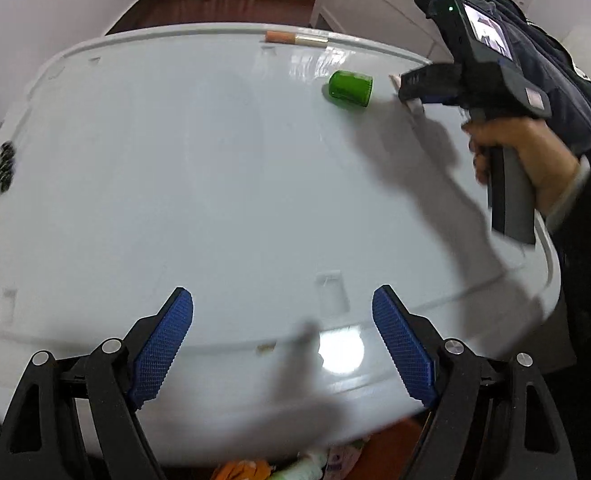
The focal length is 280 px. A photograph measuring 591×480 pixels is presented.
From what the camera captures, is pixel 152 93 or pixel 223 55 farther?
pixel 223 55

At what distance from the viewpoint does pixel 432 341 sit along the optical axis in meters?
0.081

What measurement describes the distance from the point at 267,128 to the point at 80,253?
17.4 cm

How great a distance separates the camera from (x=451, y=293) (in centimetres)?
18.6

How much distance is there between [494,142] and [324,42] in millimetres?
254

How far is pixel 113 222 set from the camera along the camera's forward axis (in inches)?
6.04

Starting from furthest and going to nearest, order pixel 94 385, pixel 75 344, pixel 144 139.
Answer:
1. pixel 144 139
2. pixel 75 344
3. pixel 94 385

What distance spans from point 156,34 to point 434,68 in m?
0.331

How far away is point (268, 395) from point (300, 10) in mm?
1824

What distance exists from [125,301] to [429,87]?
27.0 centimetres

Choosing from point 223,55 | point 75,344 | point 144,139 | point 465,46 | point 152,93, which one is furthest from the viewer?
point 223,55

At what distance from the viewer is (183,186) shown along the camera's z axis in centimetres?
17.7

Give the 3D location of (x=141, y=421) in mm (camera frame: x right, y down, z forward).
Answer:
(-81, 100, 109)

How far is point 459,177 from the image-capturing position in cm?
24.9

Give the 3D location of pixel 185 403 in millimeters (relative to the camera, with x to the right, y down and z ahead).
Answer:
(-57, 89, 121)

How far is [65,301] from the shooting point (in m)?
0.124

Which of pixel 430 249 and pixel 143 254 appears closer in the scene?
pixel 143 254

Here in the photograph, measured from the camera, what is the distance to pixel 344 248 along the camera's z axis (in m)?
0.183

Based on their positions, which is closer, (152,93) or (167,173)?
(167,173)

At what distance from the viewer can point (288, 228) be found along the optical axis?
18.1 cm

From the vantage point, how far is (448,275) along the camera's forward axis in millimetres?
192

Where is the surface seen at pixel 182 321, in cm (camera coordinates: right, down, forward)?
(-4.5, 3.4, 10.3)

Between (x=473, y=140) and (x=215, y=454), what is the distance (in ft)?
0.933
